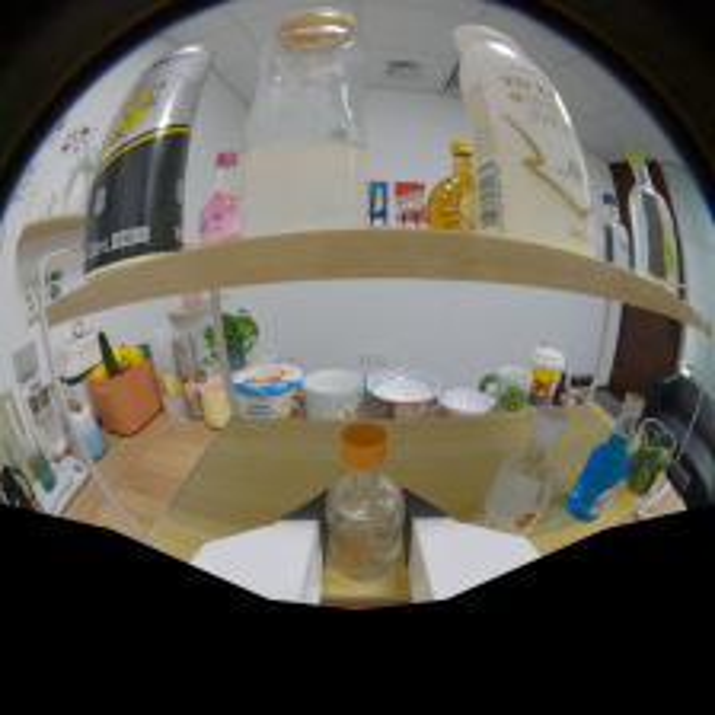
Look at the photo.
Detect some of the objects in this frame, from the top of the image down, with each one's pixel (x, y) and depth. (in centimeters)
1. yellow glass bottle: [451, 205]; 16.4 cm
2. pink bottle: [221, 215]; 16.8 cm
3. green potted plant: [240, 333]; 123.3 cm
4. white plastic bottle: [161, 343]; 51.2 cm
5. white bowl: [400, 391]; 56.0 cm
6. white bowl: [330, 394]; 49.2 cm
7. white bowl: [464, 400]; 57.1 cm
8. clear glass bottle: [525, 483]; 11.1 cm

